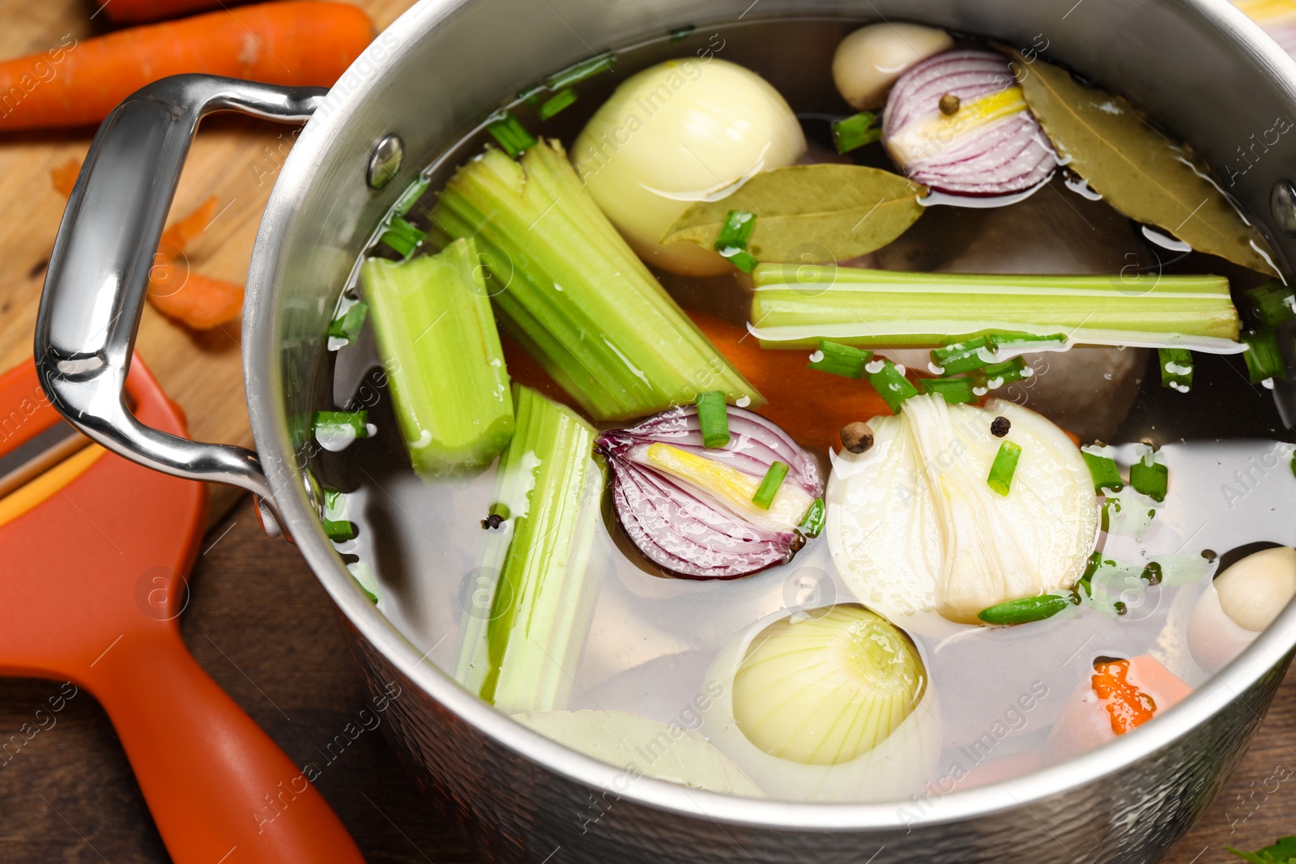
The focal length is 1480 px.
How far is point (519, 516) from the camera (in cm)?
35.8
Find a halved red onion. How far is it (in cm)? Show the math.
Location: (697, 512)
Edges: (613, 475), (818, 496)
Span in pixels = sqrt((818 - 613)^2 + (496 - 475)^2) = 206 px
Physical span: about 4.9 cm
Distance from the camera = focal length * physical span / span in pixels = 1480 * 4.9 / 206 = 35.2 cm
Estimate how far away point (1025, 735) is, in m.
0.336
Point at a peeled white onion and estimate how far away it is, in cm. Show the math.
Location: (954, 513)
Edges: (827, 524), (1097, 500)
Span in pixels = sqrt((1097 - 827)^2 + (524 - 500)^2) = 271 px
Physical span: about 6.3 cm
Distance from the camera = focal length * physical span / span in pixels = 1480 * 6.3 / 271 = 34.4 cm
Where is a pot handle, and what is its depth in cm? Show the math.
Location: (125, 261)
Edges: (117, 453), (164, 79)
Span in pixels = sqrt((164 - 117)^2 + (453 - 79)^2) = 377 px
Physical span: about 7.8 cm
Distance from the camera = focal length * physical span / span in pixels = 1480 * 7.8 / 377 = 30.6 cm
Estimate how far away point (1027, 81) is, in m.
0.402
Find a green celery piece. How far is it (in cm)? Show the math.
Location: (985, 307)
Edges: (752, 304), (1234, 311)
Span in pixels = sqrt((1234 - 752)^2 + (311 - 304)^2) = 482 px
Physical span: about 12.2 cm
Distance from the camera = focal length * physical span / span in pixels = 1480 * 12.2 / 482 = 37.5 cm
